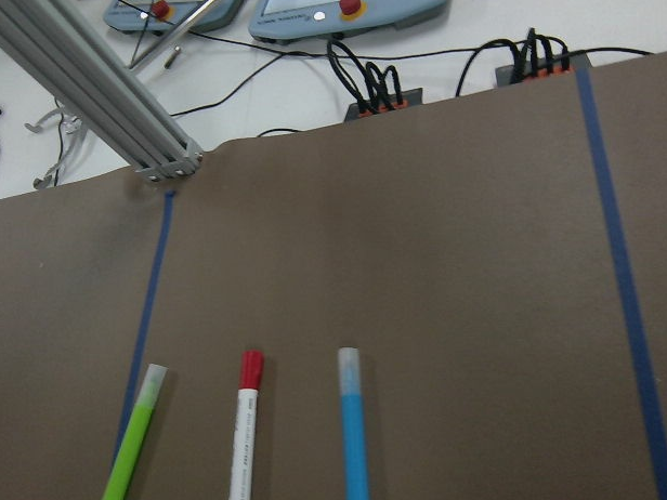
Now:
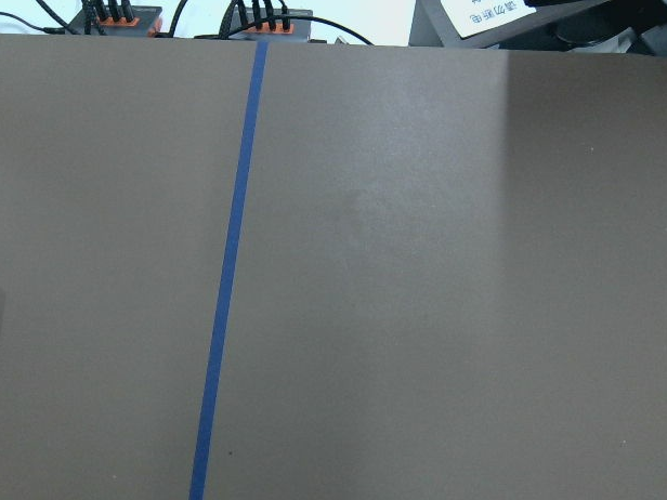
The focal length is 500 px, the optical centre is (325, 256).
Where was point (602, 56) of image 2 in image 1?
out of view
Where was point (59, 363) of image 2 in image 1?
[409, 412]
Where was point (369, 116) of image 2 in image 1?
out of view
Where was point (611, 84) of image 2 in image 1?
out of view
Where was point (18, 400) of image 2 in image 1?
[376, 458]
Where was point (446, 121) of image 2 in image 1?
out of view
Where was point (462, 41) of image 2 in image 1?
out of view
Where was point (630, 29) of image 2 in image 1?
out of view
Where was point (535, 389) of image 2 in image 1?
out of view
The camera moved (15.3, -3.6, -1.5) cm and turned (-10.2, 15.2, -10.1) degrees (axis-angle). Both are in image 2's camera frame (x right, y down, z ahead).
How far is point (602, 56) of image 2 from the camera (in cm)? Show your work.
Match in image 1: out of view, so can't triangulate
Depth by eye: about 43.4 cm
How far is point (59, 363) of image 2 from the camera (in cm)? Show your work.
Match in image 1: (409, 412)
Lens distortion: small
Corrected for the turn = (409, 412) rotated by (10.2, -15.2, 10.1) degrees = (255, 318)
Parallax in x = 255 - 59 = 196 px
Pixels from centre = 255 - 325 = -70 px
Depth = (focal length * move right - pixels from centre * move ahead) / parallax = (500 * 15.3 - (-70) * (-1.5)) / 196 = (7650 - 105) / 196 = 7545 / 196 = 38.5 cm
